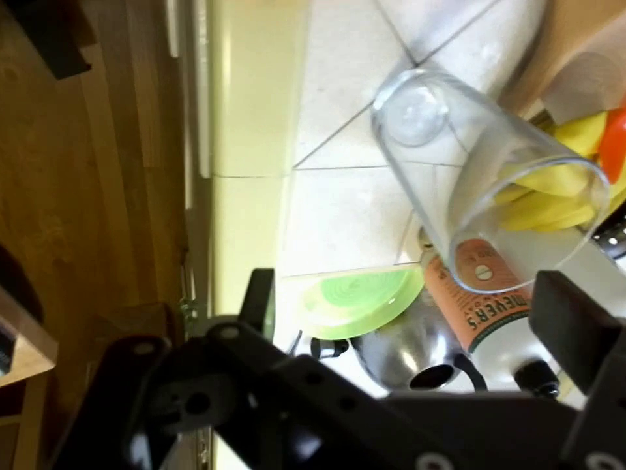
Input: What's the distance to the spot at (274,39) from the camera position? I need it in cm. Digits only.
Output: 27.0
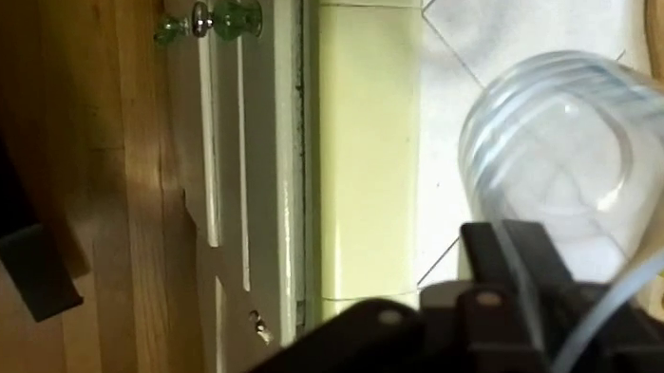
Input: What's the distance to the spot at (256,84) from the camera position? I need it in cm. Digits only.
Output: 50.7
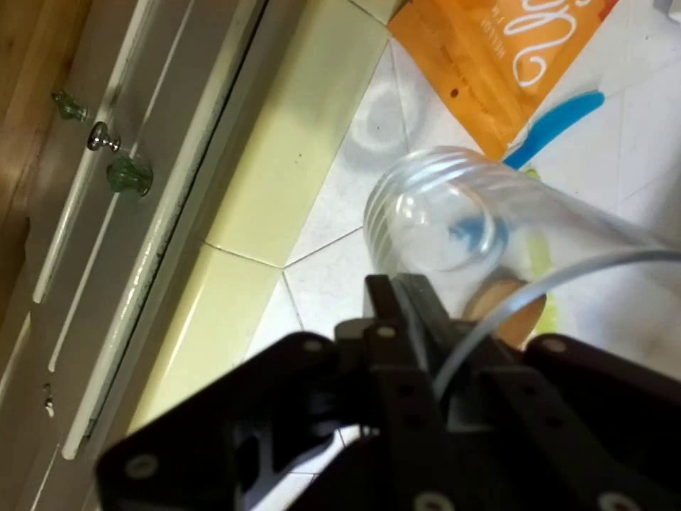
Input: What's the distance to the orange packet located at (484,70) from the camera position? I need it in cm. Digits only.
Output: 33.7
